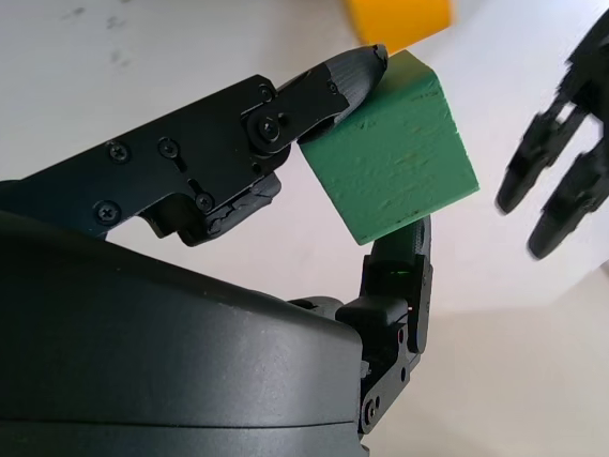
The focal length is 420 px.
**Question:** Distance from camera: which is greater, the point at 598,85 or the point at 501,74? Answer in JSON.
**Answer:** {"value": "point at 501,74"}

**Question:** Tell me the distance between the camera and the point at 543,280. [centimeters] Answer in JSON.
**Answer:** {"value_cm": 71}

**Question:** Which of the point at 455,444 and the point at 453,55 is the camera farther from? Answer in JSON.
**Answer:** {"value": "point at 455,444"}

**Question:** What depth would a depth sensor at the camera report for the point at 87,39? [centimeters] Answer in JSON.
**Answer:** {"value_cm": 29}

**Question:** is the point at 265,275 closer than 80 cm to the camera
Answer in JSON.
**Answer:** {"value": true}

